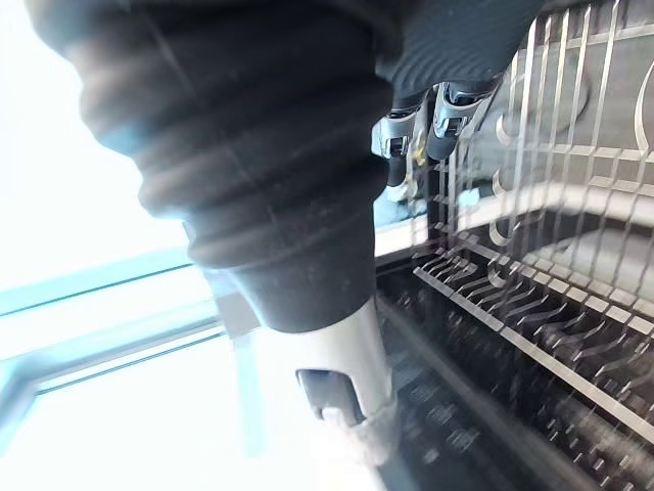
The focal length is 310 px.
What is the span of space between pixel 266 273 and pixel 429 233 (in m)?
0.551

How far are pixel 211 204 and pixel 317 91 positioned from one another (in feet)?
0.101

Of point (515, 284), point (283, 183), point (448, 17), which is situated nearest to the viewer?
point (283, 183)

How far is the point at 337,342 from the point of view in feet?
0.298

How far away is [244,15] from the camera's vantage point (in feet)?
0.168

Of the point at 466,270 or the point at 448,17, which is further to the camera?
the point at 466,270

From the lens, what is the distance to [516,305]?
0.422 meters

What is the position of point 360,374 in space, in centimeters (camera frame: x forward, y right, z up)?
(9.1, 1.2, -3.5)

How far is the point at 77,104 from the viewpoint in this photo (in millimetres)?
54

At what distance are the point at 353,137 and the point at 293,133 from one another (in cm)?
1.4

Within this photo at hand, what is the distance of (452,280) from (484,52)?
0.448 meters

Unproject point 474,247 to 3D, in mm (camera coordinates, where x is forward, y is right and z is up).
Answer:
(535, 269, 19)

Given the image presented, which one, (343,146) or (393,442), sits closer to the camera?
(343,146)

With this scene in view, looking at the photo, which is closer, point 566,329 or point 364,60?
point 364,60

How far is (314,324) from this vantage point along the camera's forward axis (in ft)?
0.296

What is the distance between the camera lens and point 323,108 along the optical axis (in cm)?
6.2

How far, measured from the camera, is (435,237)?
0.577m

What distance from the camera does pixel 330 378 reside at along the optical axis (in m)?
0.092

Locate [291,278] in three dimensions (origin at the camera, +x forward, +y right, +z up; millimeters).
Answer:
(81, -7, -5)

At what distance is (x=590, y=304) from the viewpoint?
382 millimetres

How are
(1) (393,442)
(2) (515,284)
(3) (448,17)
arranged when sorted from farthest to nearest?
1. (2) (515,284)
2. (1) (393,442)
3. (3) (448,17)

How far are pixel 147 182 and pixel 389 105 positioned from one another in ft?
0.172

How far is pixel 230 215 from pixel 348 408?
6.7 cm
